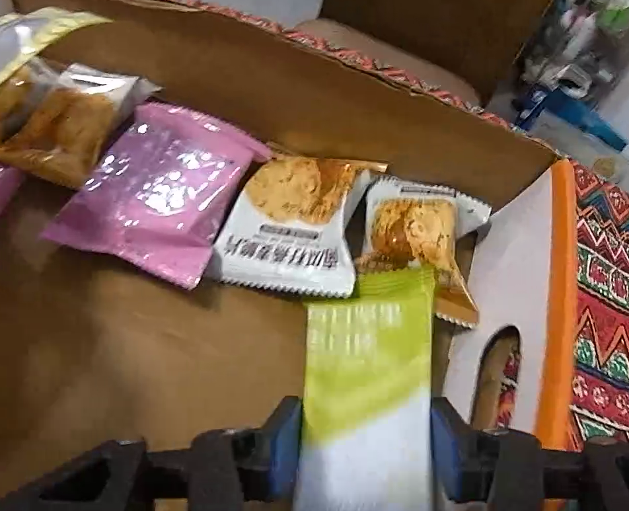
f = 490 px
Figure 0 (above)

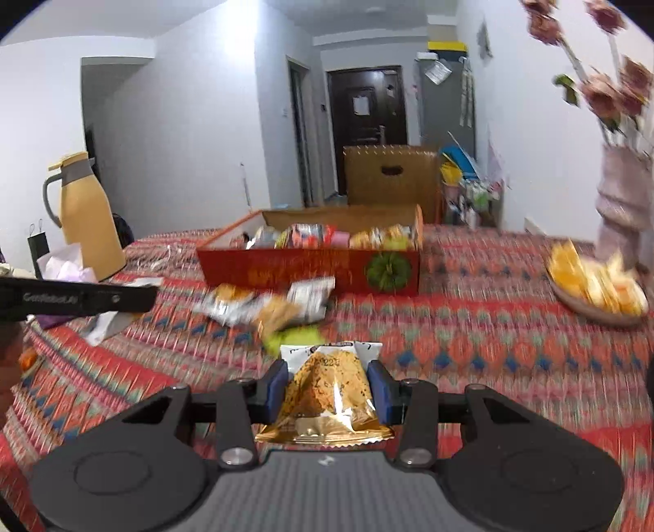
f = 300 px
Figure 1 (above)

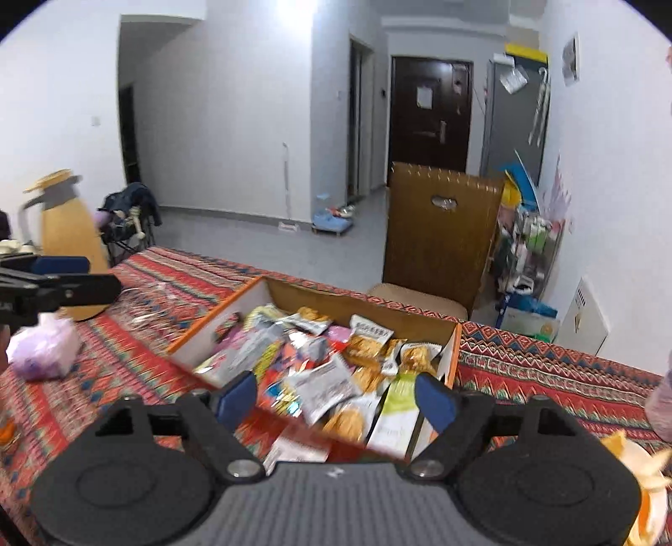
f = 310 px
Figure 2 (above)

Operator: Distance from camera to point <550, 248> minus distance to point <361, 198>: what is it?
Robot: -243.9cm
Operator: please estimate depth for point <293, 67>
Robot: 211.4cm
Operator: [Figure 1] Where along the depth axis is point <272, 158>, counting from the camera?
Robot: 280.2cm
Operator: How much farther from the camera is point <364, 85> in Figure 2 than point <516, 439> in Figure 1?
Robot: 306.9cm
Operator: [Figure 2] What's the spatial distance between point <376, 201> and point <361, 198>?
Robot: 23.7cm
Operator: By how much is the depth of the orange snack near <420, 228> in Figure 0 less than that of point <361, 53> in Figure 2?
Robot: 268.9cm
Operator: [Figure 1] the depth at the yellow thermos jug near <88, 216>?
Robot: 50.9cm
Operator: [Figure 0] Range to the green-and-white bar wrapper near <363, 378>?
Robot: 14.5cm
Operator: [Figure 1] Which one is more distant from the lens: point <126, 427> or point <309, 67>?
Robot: Point <309, 67>
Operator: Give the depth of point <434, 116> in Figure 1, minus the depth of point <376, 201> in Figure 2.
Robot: -141.0cm
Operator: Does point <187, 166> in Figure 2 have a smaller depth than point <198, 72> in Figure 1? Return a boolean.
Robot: False
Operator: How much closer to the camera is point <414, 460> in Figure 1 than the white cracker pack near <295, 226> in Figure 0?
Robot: 15.4cm
